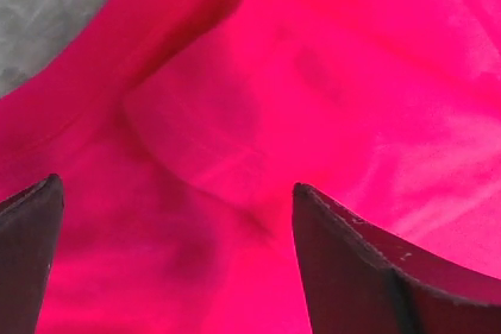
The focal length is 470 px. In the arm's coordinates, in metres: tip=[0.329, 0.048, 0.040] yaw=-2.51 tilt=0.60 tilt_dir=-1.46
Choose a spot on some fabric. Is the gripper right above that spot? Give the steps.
Fabric: pixel (345, 20)
Spot straight below the gripper: (155, 157)
Gap right in the picture ≈ 0.069 m
Gap up in the picture ≈ 0.049 m
Picture right, in the arm's axes = (cos(yaw), sin(yaw)) = (cos(-2.51), sin(-2.51)) = (-0.807, -0.590)
Picture up, in the arm's axes = (-sin(yaw), cos(yaw)) = (0.590, -0.807)
Move = gap right · picture right + gap up · picture up = 0.069 · (-0.807, -0.590) + 0.049 · (0.590, -0.807) = (-0.027, -0.080) m
Goal = tip + move = (0.329, 0.048) + (-0.027, -0.080) = (0.302, -0.032) m
Distance to move = √((-0.027)² + (-0.080)²) = 0.084 m
Lined up (within 0.02 m)? 0.084 ≥ 0.02, so no
